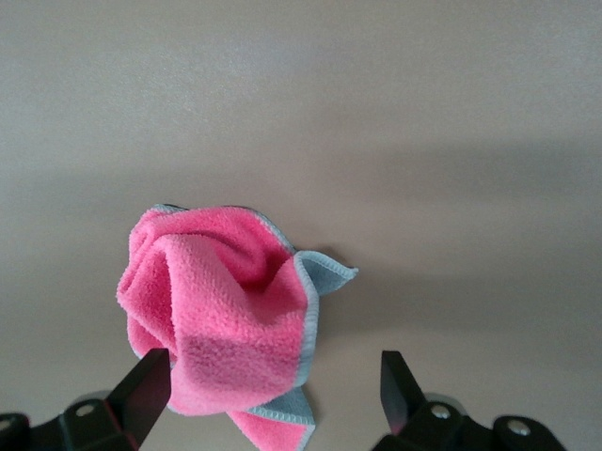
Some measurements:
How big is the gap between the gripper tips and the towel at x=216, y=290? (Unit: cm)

4.2 centimeters

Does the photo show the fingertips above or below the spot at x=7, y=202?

below

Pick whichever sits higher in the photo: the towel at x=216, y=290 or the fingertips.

the towel at x=216, y=290

